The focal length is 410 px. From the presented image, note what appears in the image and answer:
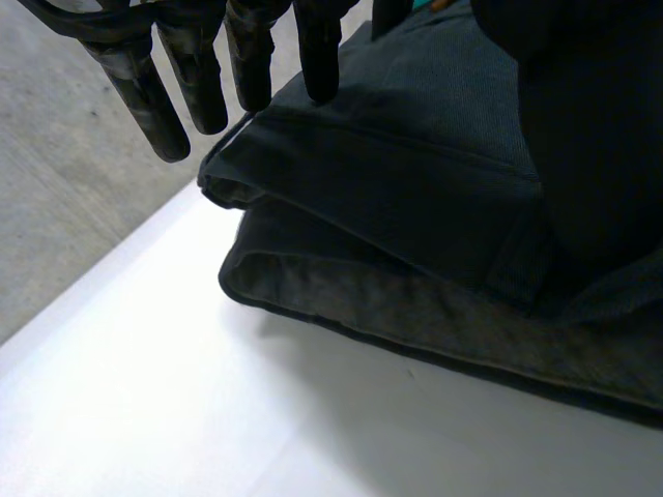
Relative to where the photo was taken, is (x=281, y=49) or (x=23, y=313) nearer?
(x=23, y=313)

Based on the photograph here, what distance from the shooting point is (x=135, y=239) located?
1.781 ft

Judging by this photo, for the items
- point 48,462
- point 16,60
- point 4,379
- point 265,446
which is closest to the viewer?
point 265,446

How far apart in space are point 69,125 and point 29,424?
1.387 feet

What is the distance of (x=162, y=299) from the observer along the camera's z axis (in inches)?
11.87

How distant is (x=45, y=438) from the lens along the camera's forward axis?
0.239m

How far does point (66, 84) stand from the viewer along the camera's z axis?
1.750 feet

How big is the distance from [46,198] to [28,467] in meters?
0.421

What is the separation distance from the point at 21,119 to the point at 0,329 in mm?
271

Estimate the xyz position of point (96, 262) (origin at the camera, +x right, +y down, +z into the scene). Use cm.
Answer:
(-33.6, 1.5, 57.7)

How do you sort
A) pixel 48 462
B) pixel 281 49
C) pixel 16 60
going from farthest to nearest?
1. pixel 281 49
2. pixel 16 60
3. pixel 48 462

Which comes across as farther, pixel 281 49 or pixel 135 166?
pixel 281 49

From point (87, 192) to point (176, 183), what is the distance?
0.122m

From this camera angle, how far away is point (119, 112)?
1.880 ft

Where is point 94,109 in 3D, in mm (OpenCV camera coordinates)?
(-327, -197, 555)

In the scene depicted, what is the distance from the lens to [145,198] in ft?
1.991

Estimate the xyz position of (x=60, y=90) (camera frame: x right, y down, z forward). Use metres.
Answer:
(-0.358, -0.213, 0.530)

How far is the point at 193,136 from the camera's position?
635 mm

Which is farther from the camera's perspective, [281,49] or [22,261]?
[281,49]

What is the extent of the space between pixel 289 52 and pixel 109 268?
476 mm

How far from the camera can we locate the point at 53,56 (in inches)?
20.54

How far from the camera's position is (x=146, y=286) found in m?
0.348

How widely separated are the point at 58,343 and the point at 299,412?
314 mm
